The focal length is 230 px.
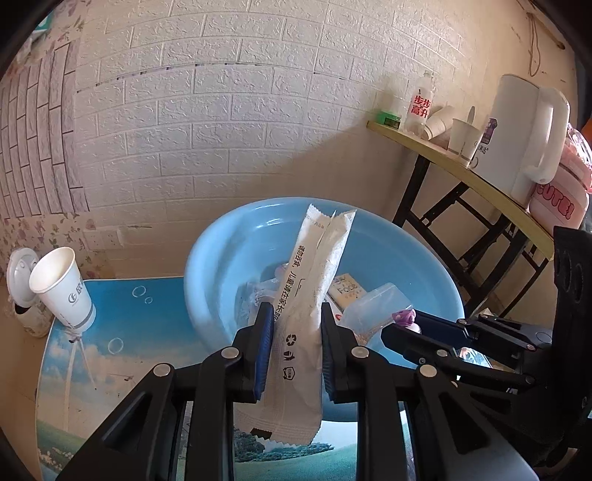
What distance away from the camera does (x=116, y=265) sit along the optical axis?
0.67 metres

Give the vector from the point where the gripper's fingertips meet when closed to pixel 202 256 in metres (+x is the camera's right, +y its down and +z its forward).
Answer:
(-0.075, -0.030, 0.042)

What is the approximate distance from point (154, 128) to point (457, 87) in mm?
979

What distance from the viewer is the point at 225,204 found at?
25.35 inches

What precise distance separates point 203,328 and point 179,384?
0.190ft

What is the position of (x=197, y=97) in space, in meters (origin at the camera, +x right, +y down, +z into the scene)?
(-0.241, -0.379, 0.430)

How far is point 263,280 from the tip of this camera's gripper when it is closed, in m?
0.15

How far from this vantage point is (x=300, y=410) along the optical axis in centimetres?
8.4

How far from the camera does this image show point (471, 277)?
446 millimetres

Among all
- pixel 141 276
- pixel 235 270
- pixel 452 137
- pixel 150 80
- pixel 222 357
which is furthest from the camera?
pixel 141 276

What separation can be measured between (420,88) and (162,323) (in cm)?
75.0

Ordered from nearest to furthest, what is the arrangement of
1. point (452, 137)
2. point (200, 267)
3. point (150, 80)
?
point (200, 267) < point (452, 137) < point (150, 80)

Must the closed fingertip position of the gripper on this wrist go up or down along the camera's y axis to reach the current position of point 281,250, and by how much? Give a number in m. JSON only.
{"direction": "up", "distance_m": 0.036}

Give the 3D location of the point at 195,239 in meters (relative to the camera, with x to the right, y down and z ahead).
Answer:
(-0.327, -0.039, 0.691)

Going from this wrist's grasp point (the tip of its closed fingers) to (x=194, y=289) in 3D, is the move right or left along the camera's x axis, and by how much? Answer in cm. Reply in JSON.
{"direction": "left", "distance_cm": 6.9}

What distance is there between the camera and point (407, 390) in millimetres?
63

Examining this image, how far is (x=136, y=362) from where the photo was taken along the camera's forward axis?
0.17m

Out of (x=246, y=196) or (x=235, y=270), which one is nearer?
(x=235, y=270)

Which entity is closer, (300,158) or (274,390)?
(274,390)

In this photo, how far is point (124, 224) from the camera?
0.58m

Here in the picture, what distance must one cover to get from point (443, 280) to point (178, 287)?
0.31 metres

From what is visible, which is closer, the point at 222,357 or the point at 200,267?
the point at 222,357

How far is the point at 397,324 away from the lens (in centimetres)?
13.4

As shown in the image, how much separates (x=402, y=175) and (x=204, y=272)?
75.4cm

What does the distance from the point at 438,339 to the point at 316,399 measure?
0.335 ft

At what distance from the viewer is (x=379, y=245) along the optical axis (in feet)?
0.91

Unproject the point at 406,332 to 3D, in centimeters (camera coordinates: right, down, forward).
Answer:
(7.0, 5.1, 12.4)
